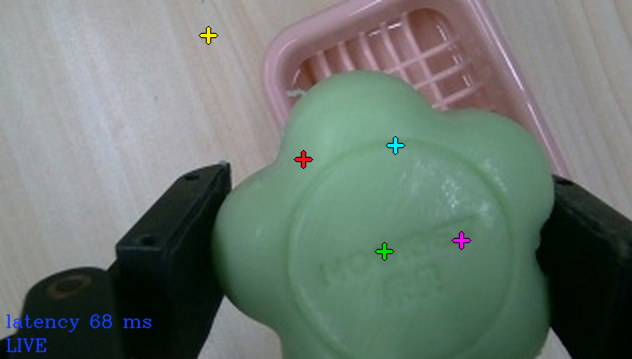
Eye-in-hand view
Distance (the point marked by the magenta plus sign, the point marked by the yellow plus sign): 15 centimeters
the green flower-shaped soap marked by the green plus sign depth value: 7 centimeters
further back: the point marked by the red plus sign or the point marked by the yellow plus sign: The point marked by the yellow plus sign
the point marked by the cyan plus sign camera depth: 7 centimeters
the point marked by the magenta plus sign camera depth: 7 centimeters
